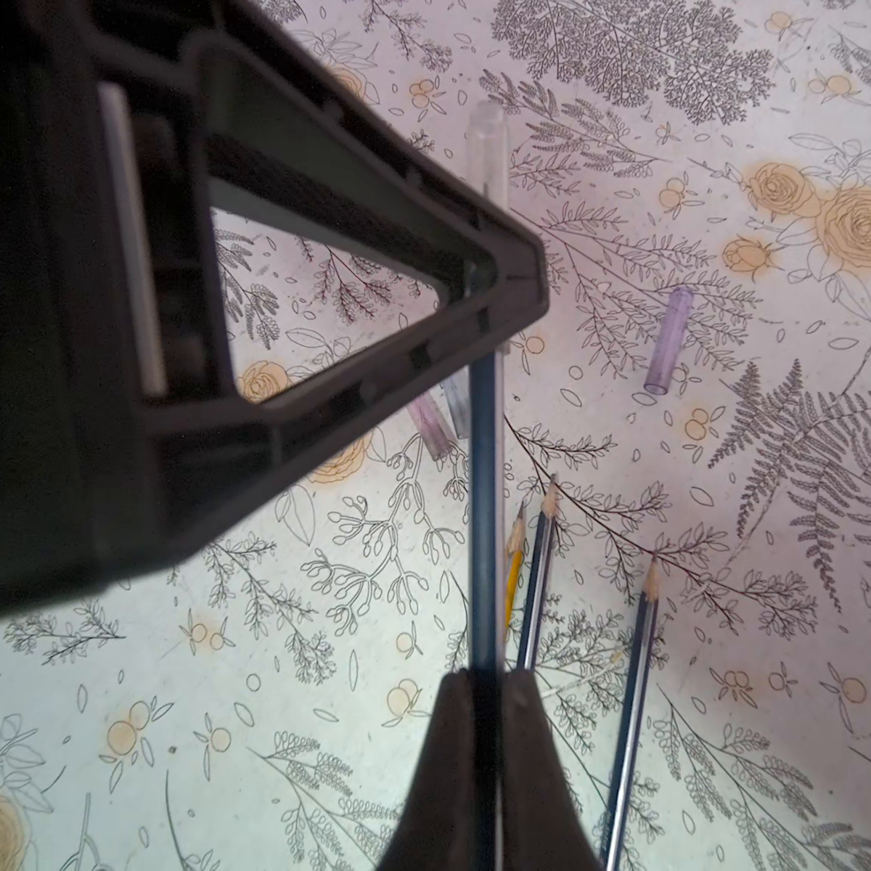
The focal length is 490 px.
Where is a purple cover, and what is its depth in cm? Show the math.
Pixel: (668, 340)
Edges: (653, 394), (685, 286)
Size in the image = √((685 − 653)² + (394 − 286)²) = 113 px
True size ≈ 4.9 cm
Depth = focal length × true size / size in the image = 490 × 4.9 / 113 = 21.2 cm
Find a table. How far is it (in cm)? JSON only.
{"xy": [852, 467], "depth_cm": 20.3}
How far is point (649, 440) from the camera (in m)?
0.212
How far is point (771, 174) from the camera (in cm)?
24.0
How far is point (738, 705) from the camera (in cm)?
18.5
